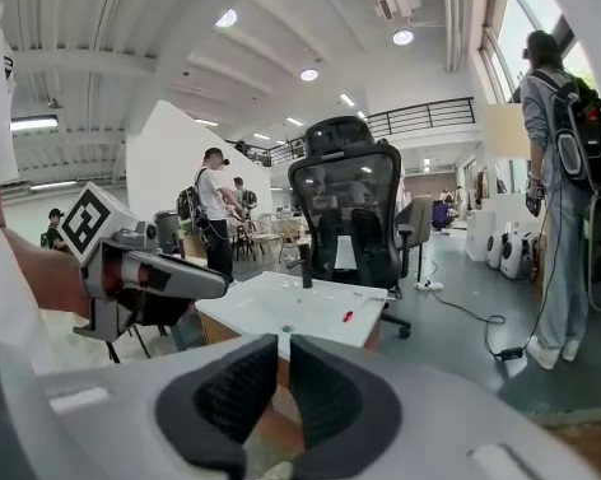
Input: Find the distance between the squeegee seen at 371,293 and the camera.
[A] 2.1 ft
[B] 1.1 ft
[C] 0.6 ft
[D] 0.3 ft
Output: [A]
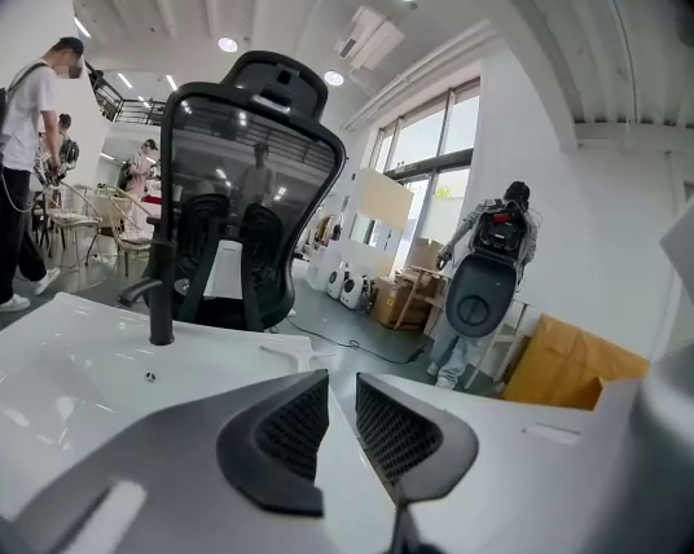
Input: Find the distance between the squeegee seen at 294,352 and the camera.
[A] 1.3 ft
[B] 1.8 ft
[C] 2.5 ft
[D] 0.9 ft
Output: [A]
